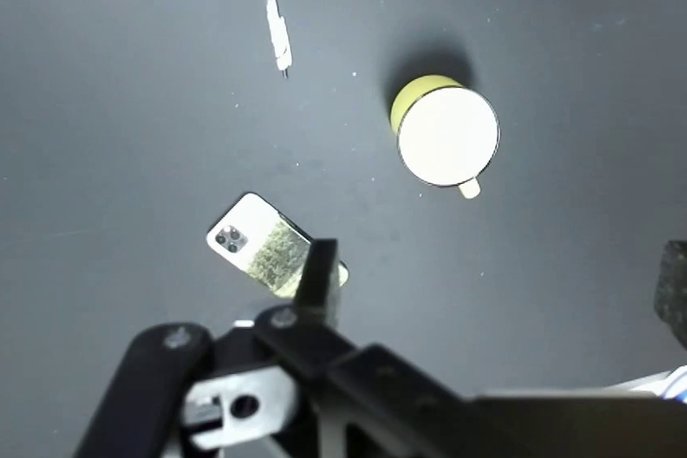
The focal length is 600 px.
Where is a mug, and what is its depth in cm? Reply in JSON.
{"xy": [443, 116], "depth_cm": 53.5}
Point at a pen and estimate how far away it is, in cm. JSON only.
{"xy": [277, 24], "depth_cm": 57.1}
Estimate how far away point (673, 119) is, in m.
0.67
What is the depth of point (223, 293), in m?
0.67
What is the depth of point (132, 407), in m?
0.09
